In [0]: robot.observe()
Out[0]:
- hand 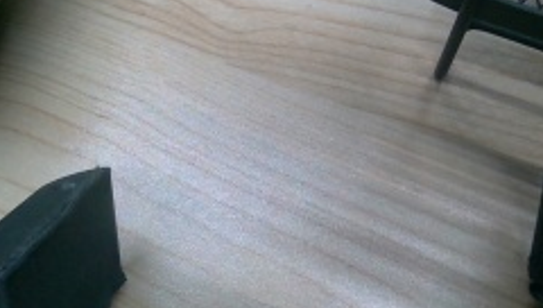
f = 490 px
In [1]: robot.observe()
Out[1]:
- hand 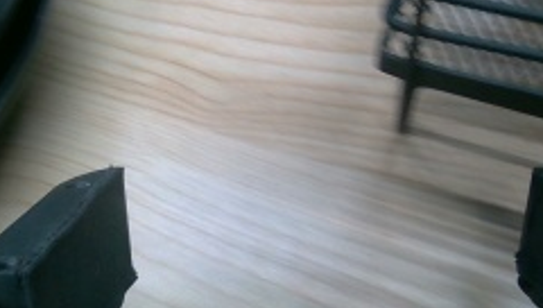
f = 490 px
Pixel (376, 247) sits 5 inches from the camera.
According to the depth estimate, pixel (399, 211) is 5 inches from the camera.
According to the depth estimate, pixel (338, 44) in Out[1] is 6 inches from the camera.
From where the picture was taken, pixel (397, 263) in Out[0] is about 4 inches away.
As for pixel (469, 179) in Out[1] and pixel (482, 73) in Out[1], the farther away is pixel (469, 179) in Out[1].
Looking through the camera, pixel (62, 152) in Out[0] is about 4 inches away.
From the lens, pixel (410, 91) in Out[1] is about 4 inches away.
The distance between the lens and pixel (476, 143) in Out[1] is 5 inches.
